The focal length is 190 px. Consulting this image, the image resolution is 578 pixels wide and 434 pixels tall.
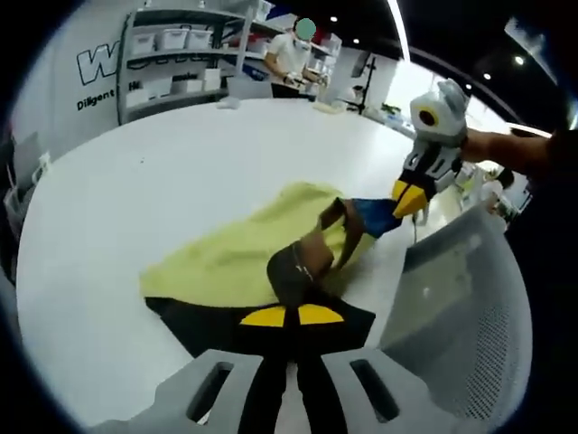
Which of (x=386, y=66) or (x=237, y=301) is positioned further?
(x=386, y=66)

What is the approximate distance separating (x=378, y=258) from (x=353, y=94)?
3188mm

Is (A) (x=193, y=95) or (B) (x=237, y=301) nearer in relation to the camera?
(B) (x=237, y=301)

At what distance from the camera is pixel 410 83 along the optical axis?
3431 millimetres

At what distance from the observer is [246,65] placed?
8.025 ft

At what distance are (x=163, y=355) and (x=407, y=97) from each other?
576.1cm

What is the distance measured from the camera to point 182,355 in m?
0.130

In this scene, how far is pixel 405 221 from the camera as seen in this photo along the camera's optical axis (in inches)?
14.90

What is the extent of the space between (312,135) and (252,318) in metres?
0.725

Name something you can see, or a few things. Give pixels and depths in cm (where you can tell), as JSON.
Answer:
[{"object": "black template", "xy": [217, 325]}, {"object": "mesh chair", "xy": [452, 307]}, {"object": "white tabletop", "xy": [181, 154], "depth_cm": 41.4}]

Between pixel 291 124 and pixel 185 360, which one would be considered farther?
pixel 291 124

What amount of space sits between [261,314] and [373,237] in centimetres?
15.4

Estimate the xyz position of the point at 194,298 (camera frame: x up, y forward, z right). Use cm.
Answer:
(-8.7, 17.2, -10.4)

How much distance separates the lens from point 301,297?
0.356 feet

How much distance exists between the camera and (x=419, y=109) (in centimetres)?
17.7

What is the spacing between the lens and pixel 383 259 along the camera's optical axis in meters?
0.282

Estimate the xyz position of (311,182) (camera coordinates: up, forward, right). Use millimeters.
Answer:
(75, 414, 41)

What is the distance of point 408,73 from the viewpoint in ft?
10.869
